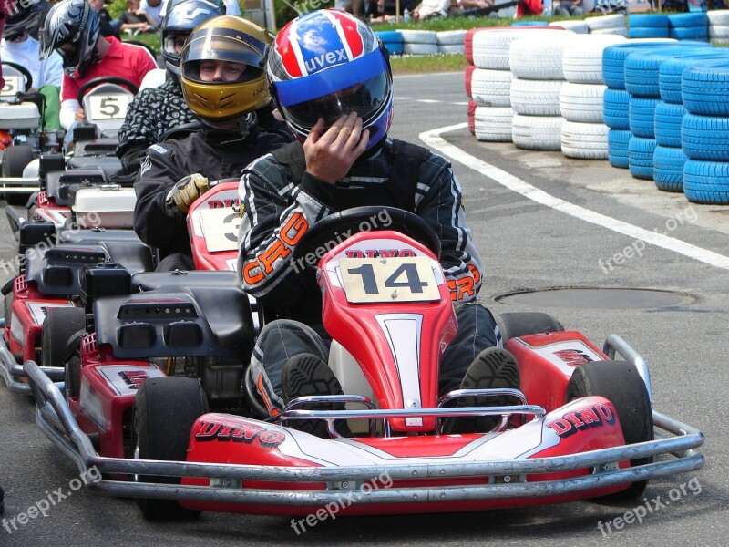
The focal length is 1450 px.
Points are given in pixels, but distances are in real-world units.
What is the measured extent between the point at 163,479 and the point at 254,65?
2568mm

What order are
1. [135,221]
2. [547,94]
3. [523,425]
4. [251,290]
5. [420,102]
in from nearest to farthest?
[523,425] → [251,290] → [135,221] → [547,94] → [420,102]

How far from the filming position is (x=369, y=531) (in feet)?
12.5

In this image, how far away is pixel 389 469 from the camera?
3441 millimetres

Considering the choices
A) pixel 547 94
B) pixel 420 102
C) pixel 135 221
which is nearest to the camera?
pixel 135 221

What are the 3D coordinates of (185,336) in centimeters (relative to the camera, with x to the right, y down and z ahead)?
(-54, 19, 438)

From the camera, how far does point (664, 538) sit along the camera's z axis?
3.62 m

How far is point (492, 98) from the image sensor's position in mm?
13453

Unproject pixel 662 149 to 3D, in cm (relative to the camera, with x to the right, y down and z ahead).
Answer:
(208, -86, 1006)

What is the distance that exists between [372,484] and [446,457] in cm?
20

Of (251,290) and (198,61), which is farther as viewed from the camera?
(198,61)

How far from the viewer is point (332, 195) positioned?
4.31 m

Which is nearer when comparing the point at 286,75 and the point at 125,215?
the point at 286,75

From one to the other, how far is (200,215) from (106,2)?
2476cm

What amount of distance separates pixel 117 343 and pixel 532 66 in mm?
8658

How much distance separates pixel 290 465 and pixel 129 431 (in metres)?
0.86

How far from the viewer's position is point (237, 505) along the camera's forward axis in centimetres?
363

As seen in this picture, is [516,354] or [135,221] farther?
[135,221]

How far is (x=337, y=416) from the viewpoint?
361 cm

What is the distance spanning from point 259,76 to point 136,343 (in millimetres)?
1963

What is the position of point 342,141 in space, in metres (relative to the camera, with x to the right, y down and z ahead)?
(-0.07, -0.39, 4.25)

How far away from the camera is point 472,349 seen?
410 cm

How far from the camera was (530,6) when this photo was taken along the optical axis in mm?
26219
